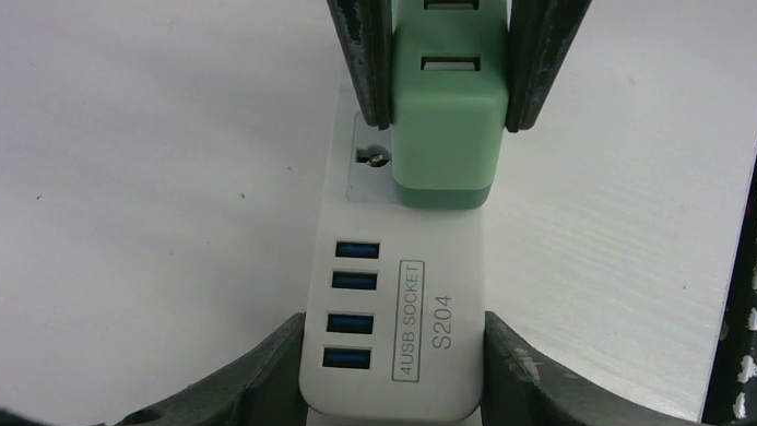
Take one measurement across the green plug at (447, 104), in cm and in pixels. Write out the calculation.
Real size ≈ 2.3 cm
Opposite edges: (392, 104), (507, 104)
Apparent size = 507 - 392 = 115 px
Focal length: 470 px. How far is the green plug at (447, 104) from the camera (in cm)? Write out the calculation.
Distance = focal length * real size / apparent size = 470 * 2.3 / 115 = 9.4 cm
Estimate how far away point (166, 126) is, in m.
0.191
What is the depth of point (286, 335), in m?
0.118
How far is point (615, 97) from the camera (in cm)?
18.9
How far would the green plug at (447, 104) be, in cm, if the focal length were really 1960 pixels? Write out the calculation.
Distance = focal length * real size / apparent size = 1960 * 2.3 / 115 = 39.2 cm
